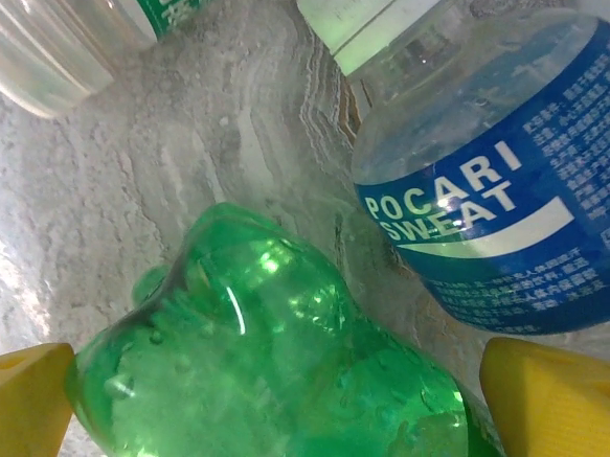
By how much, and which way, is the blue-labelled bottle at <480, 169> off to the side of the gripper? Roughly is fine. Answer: Right: 4 centimeters.
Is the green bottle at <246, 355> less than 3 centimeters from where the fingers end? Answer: Yes.
